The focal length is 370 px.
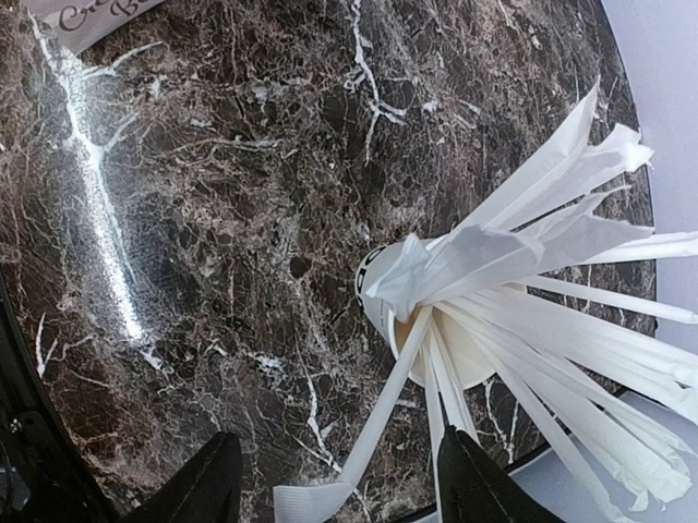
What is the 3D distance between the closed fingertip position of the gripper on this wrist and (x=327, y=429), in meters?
0.22

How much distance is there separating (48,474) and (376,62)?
46.1cm

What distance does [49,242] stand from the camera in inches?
8.90

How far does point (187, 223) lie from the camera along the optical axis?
25.2cm

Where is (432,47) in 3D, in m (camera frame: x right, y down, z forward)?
(0.081, -0.186, 0.280)

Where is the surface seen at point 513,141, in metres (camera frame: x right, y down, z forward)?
(0.161, -0.112, 0.309)

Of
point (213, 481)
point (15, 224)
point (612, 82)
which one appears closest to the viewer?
point (213, 481)

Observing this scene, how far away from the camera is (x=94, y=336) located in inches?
9.54

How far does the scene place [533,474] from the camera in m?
0.41

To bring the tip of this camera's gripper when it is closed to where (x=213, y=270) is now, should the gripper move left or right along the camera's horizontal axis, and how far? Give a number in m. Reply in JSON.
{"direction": "left", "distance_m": 0.092}

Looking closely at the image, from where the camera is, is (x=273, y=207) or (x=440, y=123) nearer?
(x=273, y=207)

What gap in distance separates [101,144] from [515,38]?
38.4cm

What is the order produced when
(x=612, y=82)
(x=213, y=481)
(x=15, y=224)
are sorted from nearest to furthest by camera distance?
(x=213, y=481)
(x=15, y=224)
(x=612, y=82)

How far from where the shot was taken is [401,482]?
324 millimetres

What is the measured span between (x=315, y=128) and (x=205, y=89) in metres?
0.09

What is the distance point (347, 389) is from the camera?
0.973 ft

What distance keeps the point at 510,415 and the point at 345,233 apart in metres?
0.27

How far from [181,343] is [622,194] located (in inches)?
19.34

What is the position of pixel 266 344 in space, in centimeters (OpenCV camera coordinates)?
(-5.5, 6.3, 27.6)

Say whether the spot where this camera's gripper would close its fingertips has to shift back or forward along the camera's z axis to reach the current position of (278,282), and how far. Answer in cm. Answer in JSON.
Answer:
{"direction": "forward", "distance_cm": 18.0}

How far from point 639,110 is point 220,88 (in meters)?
0.53

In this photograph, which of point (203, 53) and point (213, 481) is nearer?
point (213, 481)

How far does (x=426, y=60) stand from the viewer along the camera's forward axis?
281mm

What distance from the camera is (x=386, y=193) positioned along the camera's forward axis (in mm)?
285

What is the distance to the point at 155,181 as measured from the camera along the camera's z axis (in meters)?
0.24

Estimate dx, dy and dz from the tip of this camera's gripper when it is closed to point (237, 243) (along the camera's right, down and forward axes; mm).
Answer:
(-74, -66, 169)
